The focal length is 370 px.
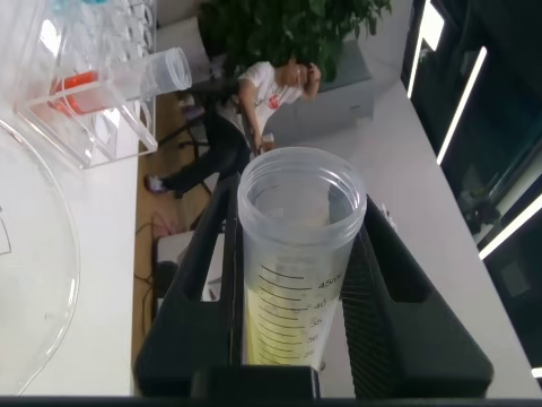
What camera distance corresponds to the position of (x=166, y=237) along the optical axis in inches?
81.66

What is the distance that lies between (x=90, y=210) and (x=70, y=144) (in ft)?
0.201

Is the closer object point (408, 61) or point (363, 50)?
point (363, 50)

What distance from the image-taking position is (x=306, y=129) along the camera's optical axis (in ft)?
12.058

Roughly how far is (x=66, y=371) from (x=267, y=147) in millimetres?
3202

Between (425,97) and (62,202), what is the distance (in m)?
4.964

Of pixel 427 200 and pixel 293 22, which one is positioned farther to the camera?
pixel 427 200

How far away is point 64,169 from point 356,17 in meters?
3.080

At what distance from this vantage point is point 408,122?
3.750 m

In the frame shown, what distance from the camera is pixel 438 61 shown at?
4452 mm

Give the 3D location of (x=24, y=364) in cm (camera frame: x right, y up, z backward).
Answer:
(-15.5, -10.1, -22.1)

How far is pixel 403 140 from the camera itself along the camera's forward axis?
12.043 ft

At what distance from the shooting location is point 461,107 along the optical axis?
14.409 feet

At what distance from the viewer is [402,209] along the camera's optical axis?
3.348 metres

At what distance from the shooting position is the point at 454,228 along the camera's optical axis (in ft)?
10.403

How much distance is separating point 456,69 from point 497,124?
2.651 ft

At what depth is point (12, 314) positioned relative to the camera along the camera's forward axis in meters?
0.221

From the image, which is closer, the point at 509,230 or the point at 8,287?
the point at 8,287

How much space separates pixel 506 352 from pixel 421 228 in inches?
43.05

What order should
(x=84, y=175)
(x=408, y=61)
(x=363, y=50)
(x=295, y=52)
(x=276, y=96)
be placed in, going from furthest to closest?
(x=408, y=61) > (x=363, y=50) > (x=295, y=52) > (x=276, y=96) > (x=84, y=175)

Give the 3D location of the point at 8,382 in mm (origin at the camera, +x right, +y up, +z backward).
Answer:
(-155, -105, -208)

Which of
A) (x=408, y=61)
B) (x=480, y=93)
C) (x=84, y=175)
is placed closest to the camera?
(x=84, y=175)

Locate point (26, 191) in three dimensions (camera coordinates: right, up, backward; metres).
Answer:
(-0.176, 0.009, -0.257)
